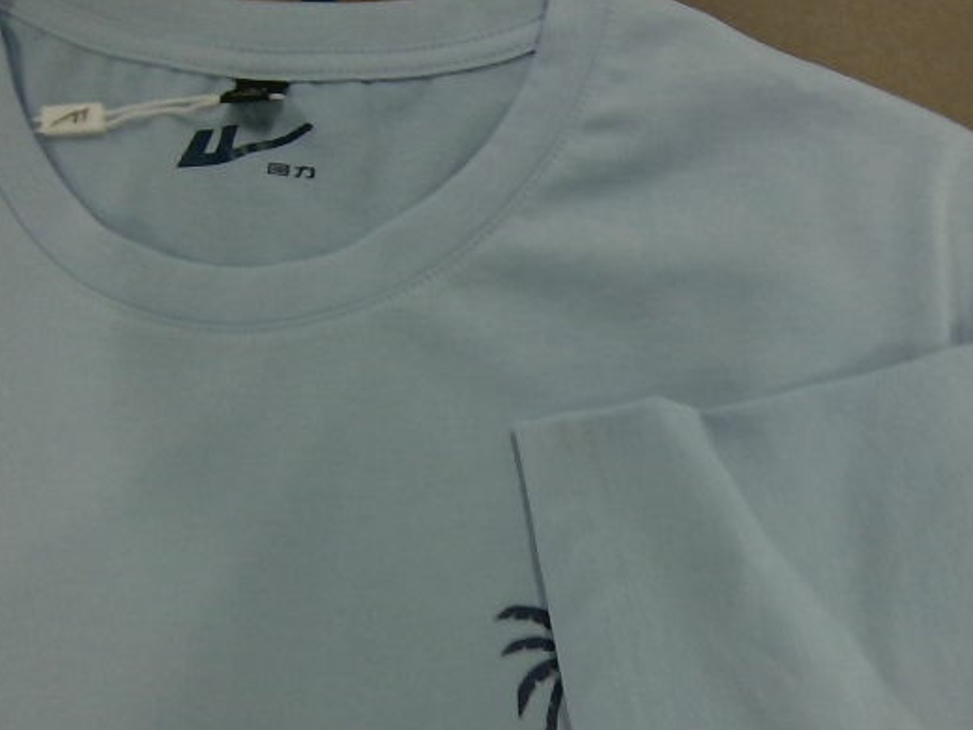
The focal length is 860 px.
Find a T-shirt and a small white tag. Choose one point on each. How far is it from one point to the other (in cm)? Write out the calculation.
T-shirt: pixel (552, 422), depth ≈ 23.3 cm
Small white tag: pixel (72, 116), depth ≈ 24.7 cm
Gap in the image plane ≈ 16.3 cm
Depth gap = 24.7 − 23.3 = 1.4 cm
Total distance = √(gap in the image plane² + depth gap²) = √(16.3² + 1.4²) = 16.4 cm
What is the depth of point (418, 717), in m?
0.224
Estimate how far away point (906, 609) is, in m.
0.225
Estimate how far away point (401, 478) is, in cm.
23.2
